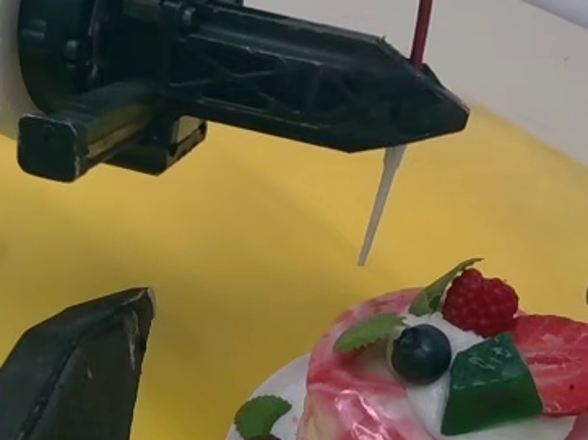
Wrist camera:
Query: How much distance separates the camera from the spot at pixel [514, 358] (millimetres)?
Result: 140 mm
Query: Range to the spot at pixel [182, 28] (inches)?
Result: 5.9 in
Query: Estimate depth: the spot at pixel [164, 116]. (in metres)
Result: 0.158 m
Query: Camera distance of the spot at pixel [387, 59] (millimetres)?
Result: 146 mm
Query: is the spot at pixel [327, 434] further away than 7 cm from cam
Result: yes
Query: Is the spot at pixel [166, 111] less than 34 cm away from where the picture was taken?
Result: yes
